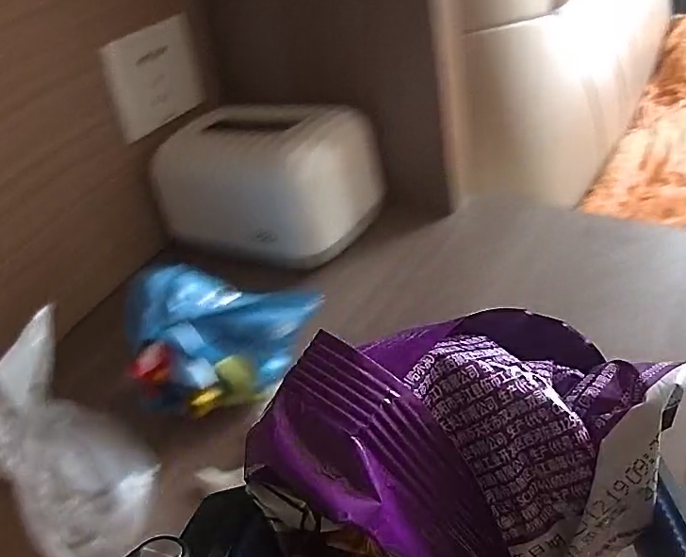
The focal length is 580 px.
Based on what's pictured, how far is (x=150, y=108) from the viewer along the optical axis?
0.449 metres

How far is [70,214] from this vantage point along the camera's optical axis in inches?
16.22

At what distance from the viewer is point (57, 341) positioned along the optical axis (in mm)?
419

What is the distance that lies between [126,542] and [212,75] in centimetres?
39.4

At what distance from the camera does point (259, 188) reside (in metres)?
0.392

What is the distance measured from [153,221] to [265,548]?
1.413ft

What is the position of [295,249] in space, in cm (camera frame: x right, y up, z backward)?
(-3.4, 2.1, -41.0)

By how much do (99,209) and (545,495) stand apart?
0.428m

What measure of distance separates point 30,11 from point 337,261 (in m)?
0.299

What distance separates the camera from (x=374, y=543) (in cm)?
7.6

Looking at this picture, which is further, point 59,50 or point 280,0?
point 280,0

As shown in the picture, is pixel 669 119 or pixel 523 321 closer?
pixel 523 321

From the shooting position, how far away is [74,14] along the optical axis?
370 millimetres

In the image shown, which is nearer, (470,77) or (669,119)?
(470,77)

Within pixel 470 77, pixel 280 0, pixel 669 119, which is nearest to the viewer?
pixel 280 0

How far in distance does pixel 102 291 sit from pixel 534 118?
1.677ft

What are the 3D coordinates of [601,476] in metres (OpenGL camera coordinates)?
(0.039, -0.031, -0.080)

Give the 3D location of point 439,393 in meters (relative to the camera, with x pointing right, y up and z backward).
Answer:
(0.014, -0.017, -0.086)

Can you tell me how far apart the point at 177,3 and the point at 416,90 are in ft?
0.737

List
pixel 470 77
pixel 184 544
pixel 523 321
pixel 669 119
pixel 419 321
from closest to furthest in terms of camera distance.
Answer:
pixel 184 544 → pixel 523 321 → pixel 419 321 → pixel 470 77 → pixel 669 119

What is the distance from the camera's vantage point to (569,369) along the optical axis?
0.305ft

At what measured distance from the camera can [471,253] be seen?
1.319ft

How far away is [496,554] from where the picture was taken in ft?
0.274
